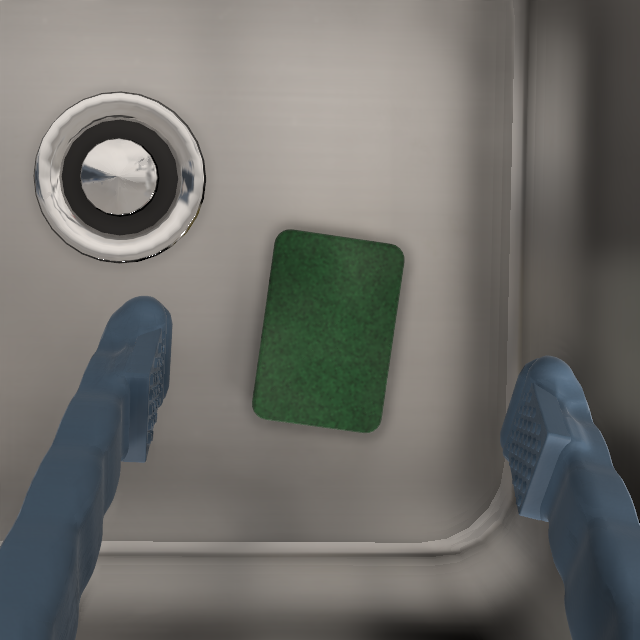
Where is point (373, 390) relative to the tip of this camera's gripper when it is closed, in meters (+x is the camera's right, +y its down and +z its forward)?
(0.020, 0.018, 0.113)

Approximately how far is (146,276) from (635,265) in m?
0.23

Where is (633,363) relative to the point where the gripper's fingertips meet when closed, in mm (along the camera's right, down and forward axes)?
(113, 0, 47)

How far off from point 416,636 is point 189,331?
18.4cm

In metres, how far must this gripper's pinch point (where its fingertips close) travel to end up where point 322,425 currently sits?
0.12

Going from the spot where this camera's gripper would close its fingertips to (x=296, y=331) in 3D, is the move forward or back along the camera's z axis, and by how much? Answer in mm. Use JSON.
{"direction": "forward", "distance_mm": 111}

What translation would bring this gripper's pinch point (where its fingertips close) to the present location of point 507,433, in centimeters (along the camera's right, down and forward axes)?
(4.9, 1.7, -0.2)

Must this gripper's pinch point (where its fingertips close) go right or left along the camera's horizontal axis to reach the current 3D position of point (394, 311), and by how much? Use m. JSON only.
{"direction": "right", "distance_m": 0.030}

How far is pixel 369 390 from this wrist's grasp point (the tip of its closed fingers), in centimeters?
11.6

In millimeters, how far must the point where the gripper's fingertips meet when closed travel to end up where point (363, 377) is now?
114

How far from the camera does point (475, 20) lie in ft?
1.04

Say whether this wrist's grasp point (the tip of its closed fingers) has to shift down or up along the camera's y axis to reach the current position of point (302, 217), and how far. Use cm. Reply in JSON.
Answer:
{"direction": "up", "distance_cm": 7.2}

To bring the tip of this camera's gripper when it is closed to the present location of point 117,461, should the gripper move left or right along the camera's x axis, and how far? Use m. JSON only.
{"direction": "left", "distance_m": 0.050}

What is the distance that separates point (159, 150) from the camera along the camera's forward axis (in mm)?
315

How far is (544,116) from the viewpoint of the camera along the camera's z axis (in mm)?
297

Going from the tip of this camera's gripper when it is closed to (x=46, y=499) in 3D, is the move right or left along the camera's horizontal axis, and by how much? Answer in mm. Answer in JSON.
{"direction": "left", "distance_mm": 52}

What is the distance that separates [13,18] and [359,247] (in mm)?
222

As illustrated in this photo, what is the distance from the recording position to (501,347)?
0.32 metres

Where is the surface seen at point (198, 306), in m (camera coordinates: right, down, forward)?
(-0.066, -0.007, 0.317)

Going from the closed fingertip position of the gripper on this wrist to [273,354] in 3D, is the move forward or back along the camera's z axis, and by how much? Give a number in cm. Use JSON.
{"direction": "forward", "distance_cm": 11.1}
